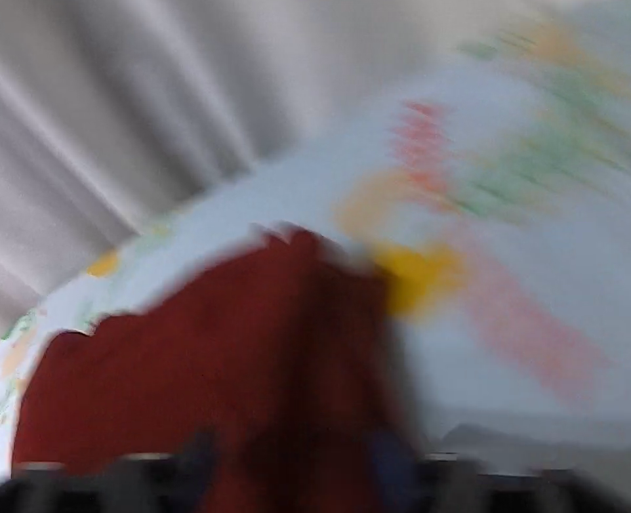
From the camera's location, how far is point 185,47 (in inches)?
15.70

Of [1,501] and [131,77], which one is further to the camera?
[131,77]

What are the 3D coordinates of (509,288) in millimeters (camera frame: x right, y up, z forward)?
(86, -13, 205)

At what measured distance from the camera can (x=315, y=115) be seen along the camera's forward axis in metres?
0.459

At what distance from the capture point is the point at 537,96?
278mm

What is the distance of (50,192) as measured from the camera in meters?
0.466

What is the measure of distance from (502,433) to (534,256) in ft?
0.280

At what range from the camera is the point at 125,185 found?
442mm

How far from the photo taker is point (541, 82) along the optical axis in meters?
0.283

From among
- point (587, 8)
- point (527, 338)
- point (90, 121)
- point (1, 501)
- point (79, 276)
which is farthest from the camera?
point (79, 276)

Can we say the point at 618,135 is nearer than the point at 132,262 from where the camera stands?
Yes

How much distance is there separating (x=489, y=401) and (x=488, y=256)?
7.6cm

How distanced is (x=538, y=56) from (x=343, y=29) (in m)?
0.175

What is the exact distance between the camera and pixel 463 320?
208mm

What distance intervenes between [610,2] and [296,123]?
0.308 m

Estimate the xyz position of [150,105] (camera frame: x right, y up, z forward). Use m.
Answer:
(-0.154, 0.147, 0.435)

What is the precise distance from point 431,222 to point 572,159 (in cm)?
8.7

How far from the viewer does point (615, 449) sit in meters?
0.133

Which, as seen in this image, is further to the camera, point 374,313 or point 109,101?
point 109,101

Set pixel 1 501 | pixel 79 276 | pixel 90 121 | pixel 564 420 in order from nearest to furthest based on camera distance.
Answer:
pixel 1 501, pixel 564 420, pixel 90 121, pixel 79 276

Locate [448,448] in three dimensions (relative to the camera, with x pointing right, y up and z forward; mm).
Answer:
(51, -71, 169)

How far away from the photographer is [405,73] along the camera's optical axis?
0.433 metres

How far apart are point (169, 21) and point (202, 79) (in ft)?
0.211
